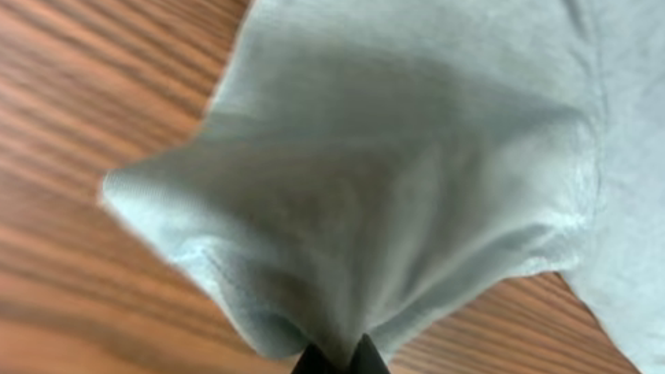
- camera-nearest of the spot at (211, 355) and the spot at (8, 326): the spot at (8, 326)
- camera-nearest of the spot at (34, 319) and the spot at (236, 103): the spot at (236, 103)
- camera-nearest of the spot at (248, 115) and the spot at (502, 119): the spot at (248, 115)
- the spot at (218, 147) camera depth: 0.140 meters
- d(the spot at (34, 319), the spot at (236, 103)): 0.108 meters
